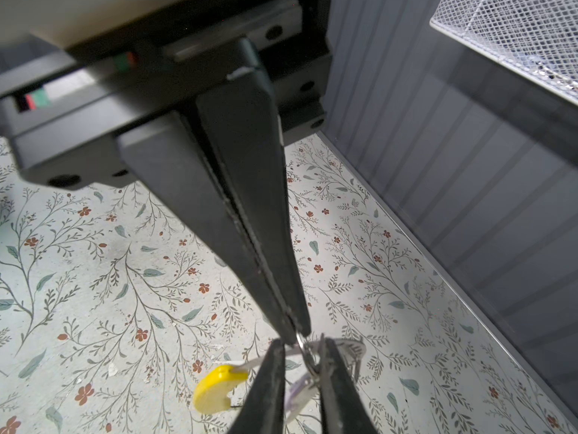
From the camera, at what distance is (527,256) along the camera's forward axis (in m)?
0.409

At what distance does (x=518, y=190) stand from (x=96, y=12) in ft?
1.790

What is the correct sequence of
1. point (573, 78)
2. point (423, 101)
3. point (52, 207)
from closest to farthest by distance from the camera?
point (573, 78) → point (52, 207) → point (423, 101)

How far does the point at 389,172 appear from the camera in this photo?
2.056 ft

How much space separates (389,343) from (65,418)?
42.7 cm

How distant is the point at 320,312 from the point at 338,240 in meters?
0.154

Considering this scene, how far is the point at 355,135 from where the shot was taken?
0.696 m

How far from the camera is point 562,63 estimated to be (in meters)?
0.250

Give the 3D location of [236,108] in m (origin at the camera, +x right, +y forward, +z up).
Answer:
(-0.014, 0.070, 0.028)

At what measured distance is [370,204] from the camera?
24.19 inches

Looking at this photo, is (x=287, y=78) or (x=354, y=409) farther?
(x=287, y=78)

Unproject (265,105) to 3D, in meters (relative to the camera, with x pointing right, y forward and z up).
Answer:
(-0.006, 0.070, 0.029)

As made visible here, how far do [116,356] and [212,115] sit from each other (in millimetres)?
392

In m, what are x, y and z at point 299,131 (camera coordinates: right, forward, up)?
(0.006, 0.122, 0.039)

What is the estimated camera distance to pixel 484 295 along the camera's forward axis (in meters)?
0.492

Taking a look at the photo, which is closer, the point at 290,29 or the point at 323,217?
the point at 290,29

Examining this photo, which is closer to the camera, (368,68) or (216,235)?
(216,235)

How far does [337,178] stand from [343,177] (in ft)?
0.051

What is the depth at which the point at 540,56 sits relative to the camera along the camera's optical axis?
26.2 cm

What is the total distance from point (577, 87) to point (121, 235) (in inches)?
25.28

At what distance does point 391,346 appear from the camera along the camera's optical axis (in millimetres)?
410

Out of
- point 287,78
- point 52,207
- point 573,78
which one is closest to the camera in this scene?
point 287,78

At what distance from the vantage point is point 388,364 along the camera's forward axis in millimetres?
392
